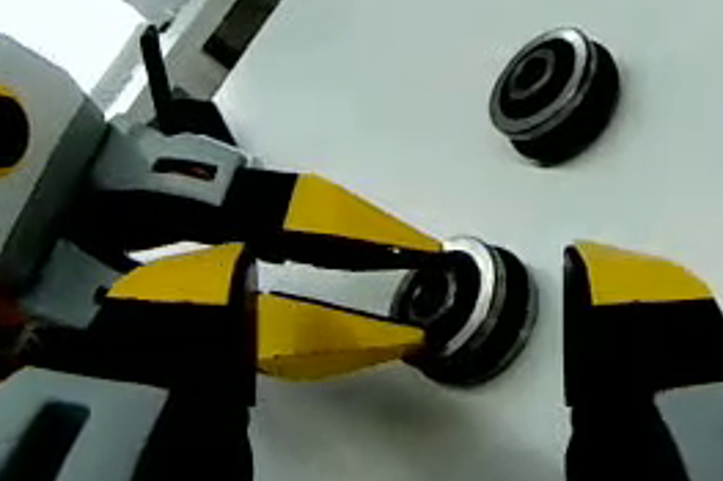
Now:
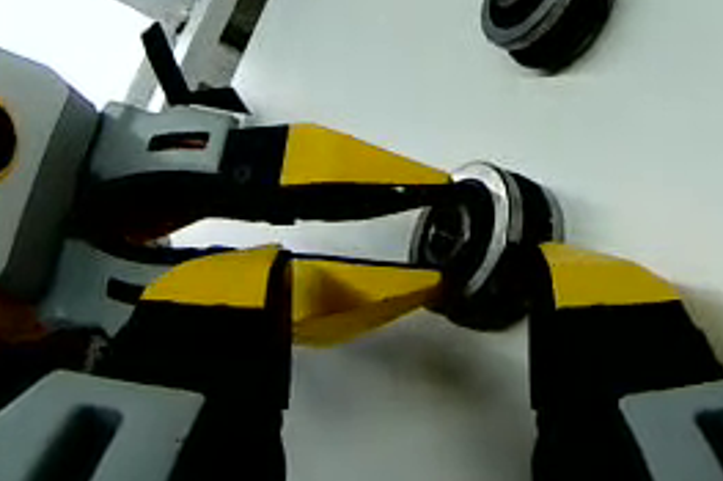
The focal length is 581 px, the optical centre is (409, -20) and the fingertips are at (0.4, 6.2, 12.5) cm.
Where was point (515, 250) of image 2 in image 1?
[496, 319]
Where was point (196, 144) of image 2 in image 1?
[203, 174]
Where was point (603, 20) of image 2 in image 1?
[605, 124]
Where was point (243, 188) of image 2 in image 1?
[244, 224]
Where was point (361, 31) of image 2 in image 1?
[362, 86]
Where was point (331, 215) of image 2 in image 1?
[322, 262]
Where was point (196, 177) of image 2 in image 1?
[198, 205]
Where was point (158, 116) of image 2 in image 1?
[165, 139]
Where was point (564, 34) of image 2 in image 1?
[568, 133]
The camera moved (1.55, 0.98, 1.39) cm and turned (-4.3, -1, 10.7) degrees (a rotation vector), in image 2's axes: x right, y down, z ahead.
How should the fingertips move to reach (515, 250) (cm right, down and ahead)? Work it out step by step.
In image 1: (496, 319)
Lens distortion: too large to triangulate
Depth ≈ 11.9 cm
Right of the camera ≈ 2.4 cm
Down from the camera ≈ 6.1 cm
Offset = (right, down, depth) - fingertips = (2.4, 6.1, 11.9) - (0.4, 6.2, 12.5) = (2.0, -0.1, -0.6) cm
Would the fingertips close on that exact spot? yes
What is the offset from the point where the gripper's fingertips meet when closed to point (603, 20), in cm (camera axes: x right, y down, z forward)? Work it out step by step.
In image 1: (605, 124)
Lens distortion: too large to triangulate
Depth ≈ 15.5 cm
Right of the camera ≈ 5.4 cm
Down from the camera ≈ 1.1 cm
Offset = (right, down, depth) - fingertips = (5.4, 1.1, 15.5) - (0.4, 6.2, 12.5) = (5.0, -5.1, 3.0) cm
Would the fingertips close on that exact spot? no
